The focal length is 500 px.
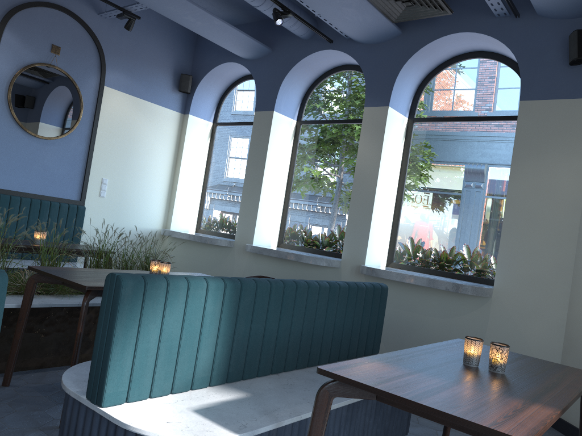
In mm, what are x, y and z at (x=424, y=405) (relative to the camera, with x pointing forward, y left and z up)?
(1520, -404, -565)

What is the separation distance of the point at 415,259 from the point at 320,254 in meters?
1.22

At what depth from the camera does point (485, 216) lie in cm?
503

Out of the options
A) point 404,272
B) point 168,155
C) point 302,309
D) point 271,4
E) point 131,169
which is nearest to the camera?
point 302,309

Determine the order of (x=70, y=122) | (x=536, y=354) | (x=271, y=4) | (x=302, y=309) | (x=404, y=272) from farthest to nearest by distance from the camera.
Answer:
(x=70, y=122)
(x=271, y=4)
(x=404, y=272)
(x=536, y=354)
(x=302, y=309)

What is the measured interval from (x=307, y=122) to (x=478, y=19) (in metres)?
2.43

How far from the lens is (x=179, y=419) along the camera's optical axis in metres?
1.89

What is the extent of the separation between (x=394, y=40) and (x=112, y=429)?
4711 millimetres

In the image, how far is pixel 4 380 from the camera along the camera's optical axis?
3114mm

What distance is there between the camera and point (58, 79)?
5.85m

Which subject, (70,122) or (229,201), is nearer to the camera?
(70,122)

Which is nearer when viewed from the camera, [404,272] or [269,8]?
[404,272]

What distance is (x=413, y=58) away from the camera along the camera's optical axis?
17.1 feet

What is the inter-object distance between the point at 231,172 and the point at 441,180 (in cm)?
316

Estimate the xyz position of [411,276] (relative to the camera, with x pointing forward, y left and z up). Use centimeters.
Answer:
(458, -110, -53)

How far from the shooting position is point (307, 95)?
6.58 m

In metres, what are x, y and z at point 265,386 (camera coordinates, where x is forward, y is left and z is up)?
(2.46, 0.12, -0.82)

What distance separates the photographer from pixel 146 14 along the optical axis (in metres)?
6.69

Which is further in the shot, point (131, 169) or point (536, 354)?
point (131, 169)

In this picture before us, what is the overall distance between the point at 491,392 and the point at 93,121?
227 inches

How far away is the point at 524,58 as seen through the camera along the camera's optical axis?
450 cm

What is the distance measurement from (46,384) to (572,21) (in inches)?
195

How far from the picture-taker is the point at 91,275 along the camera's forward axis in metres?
3.14
